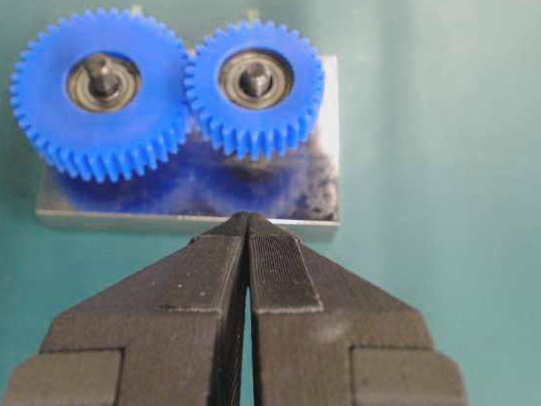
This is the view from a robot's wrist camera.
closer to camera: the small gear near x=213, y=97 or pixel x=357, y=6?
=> small gear near x=213, y=97
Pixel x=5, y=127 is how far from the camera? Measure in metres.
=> 0.337
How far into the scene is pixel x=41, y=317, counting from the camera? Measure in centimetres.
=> 29.7
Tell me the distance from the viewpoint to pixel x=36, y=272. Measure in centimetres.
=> 30.6
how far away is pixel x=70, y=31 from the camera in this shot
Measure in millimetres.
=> 289
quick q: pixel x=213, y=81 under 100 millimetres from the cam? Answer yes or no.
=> no
